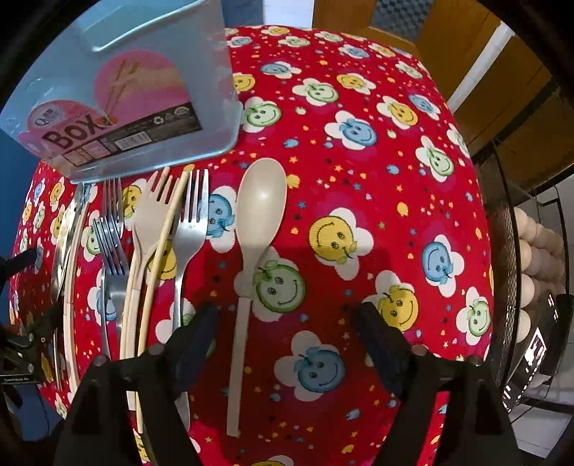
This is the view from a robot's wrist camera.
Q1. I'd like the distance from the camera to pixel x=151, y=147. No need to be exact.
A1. Somewhere near 11 centimetres.

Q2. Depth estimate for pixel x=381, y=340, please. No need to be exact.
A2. It's roughly 8 centimetres from the lens.

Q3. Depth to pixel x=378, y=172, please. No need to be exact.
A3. Close to 14 centimetres.

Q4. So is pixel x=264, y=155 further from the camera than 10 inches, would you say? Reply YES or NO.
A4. NO

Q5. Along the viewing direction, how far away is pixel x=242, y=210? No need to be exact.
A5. Roughly 12 centimetres from the viewpoint.

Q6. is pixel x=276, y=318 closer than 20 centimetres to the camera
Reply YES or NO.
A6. YES

